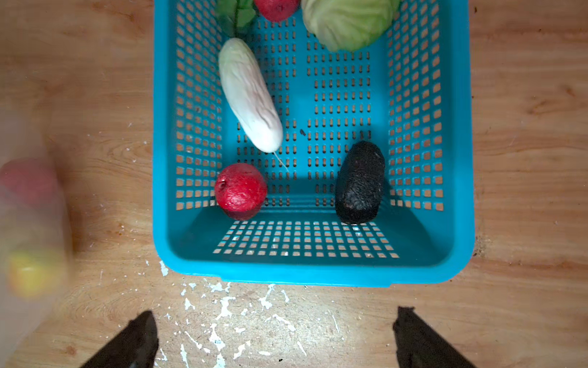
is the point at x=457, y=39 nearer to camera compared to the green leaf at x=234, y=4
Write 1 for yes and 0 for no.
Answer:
1
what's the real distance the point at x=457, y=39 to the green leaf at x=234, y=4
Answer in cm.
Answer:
23.3 centimetres
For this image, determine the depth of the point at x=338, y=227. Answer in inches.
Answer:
10.9 inches
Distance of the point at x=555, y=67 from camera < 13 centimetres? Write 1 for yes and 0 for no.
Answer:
0
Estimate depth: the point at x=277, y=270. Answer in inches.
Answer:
8.1 inches
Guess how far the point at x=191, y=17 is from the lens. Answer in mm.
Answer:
247 millimetres
